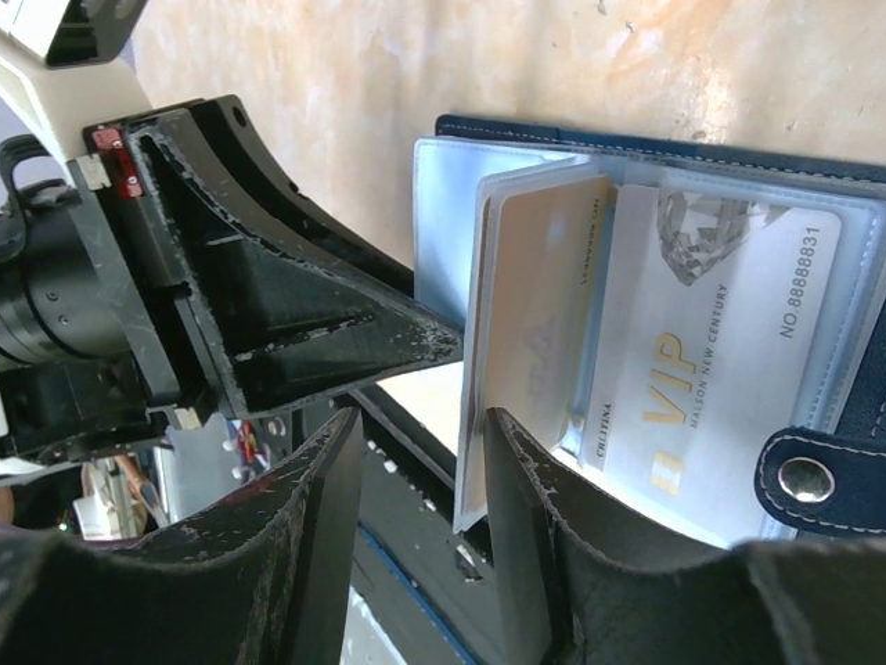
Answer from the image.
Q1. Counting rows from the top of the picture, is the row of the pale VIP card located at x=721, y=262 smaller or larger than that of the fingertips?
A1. The row number is smaller for the pale VIP card located at x=721, y=262.

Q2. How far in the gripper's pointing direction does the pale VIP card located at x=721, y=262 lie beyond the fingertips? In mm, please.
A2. Roughly 24 millimeters ahead of the tips.

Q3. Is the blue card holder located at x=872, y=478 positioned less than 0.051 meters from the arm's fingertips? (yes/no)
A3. no

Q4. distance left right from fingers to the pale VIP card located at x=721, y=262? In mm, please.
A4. 71 millimeters right, approximately.

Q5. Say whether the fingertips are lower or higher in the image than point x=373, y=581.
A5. The fingertips are higher in the image.

